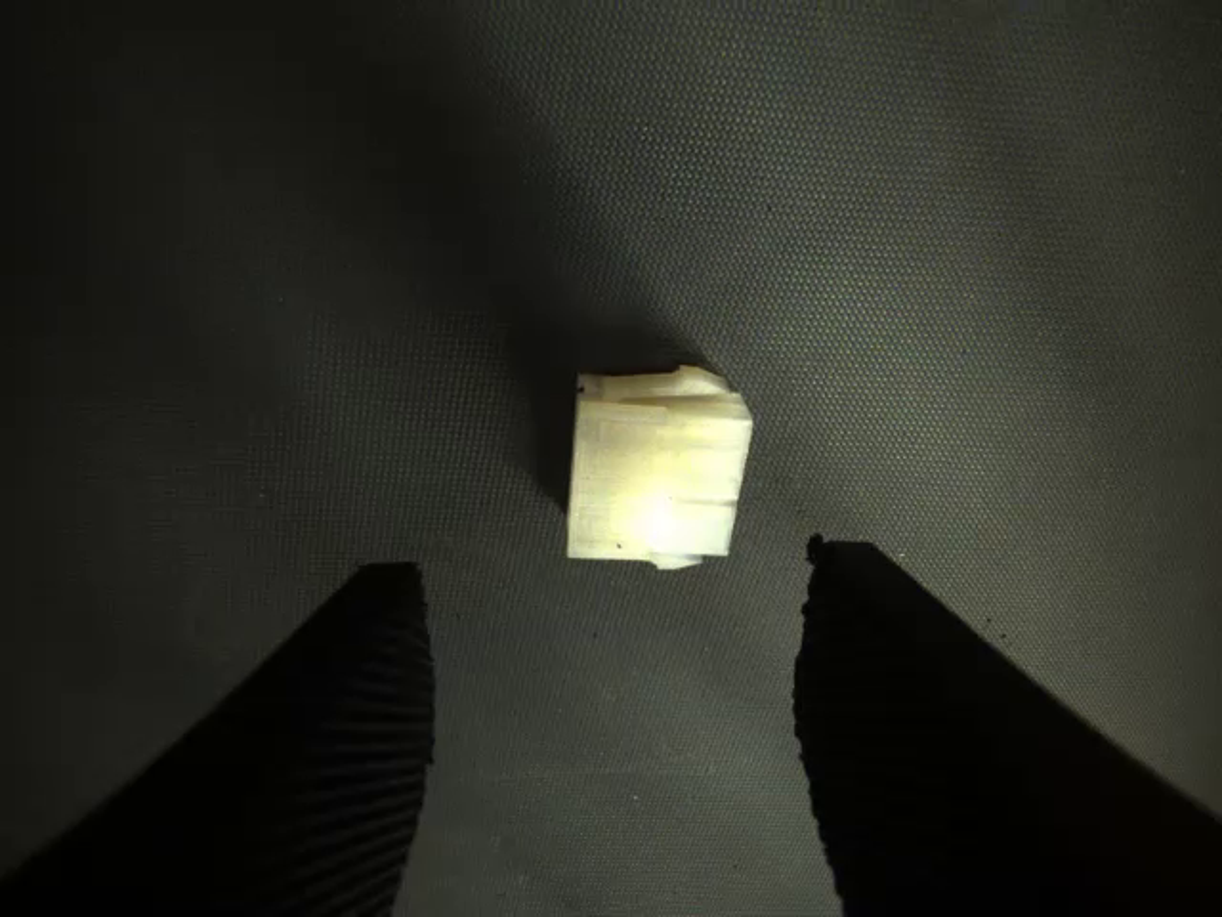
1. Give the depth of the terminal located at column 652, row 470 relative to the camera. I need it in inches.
The terminal located at column 652, row 470 sits about 6 in away.
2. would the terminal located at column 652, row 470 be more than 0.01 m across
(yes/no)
yes
